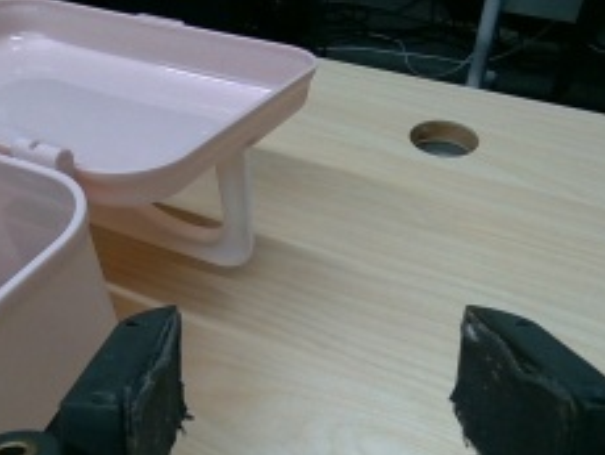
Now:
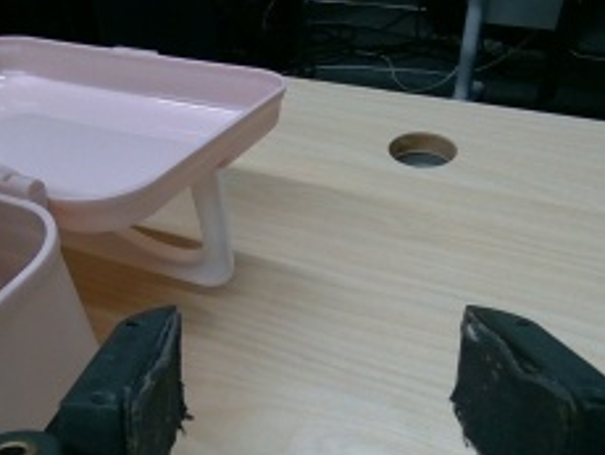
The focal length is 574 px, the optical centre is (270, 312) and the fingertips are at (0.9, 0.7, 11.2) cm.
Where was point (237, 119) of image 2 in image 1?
[267, 98]
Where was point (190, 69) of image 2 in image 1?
[218, 42]
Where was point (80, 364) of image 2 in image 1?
[91, 351]
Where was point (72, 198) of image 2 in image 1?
[98, 171]
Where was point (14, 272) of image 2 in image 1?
[39, 244]
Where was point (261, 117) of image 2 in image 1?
[291, 96]
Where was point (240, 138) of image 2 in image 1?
[269, 117]
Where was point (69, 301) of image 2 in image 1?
[94, 276]
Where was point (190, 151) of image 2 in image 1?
[219, 128]
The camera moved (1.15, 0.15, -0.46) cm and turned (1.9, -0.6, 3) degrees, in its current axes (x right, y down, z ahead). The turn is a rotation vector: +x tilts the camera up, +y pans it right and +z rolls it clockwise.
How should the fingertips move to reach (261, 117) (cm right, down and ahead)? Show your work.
Match in image 1: (291, 96)
Lens distortion: small
Without the rotation = (291, 96) rotated by (-1.9, 0.6, -3) degrees = (286, 116)
Parallax in x = 286 - 261 = 25 px
Pixels from centre = 286 - 270 = 16 px
Depth = (focal length · move right - pixels from centre · move ahead) / parallax = (574 · 1.15 - 16 · (-0.46)) / 25 = (660.1 - (-7.36)) / 25 = 667.46 / 25 = 26.7 cm
Right of the camera = (x - centre x) · depth / focal length = (261 - 270) · 26.7 / 574 = -0.4 cm
Down from the camera = (y - centre y) · depth / focal length = (117 - 312) · 26.7 / 574 = -9.1 cm
Offset = (right, down, depth) - fingertips = (-0.4, -9.1, 26.7) - (0.9, 0.7, 11.2) = (-1.3, -9.8, 15.5) cm
If I closed now, would that point be between the fingertips? no
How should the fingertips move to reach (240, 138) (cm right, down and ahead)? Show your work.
Match in image 1: (269, 117)
Lens distortion: small
Without the rotation = (269, 117) rotated by (-1.9, 0.6, -3) degrees = (265, 138)
Parallax in x = 265 - 240 = 25 px
Pixels from centre = 265 - 270 = -5 px
Depth = (focal length · move right - pixels from centre · move ahead) / parallax = (574 · 1.15 - (-5) · (-0.46)) / 25 = (660.1 - 2.3) / 25 = 657.8 / 25 = 26.3 cm
Right of the camera = (x - centre x) · depth / focal length = (240 - 270) · 26.3 / 574 = -1.4 cm
Down from the camera = (y - centre y) · depth / focal length = (138 - 312) · 26.3 / 574 = -8.0 cm
Offset = (right, down, depth) - fingertips = (-1.4, -8.0, 26.3) - (0.9, 0.7, 11.2) = (-2.3, -8.7, 15.1) cm
If I closed now, would that point be between the fingertips? no
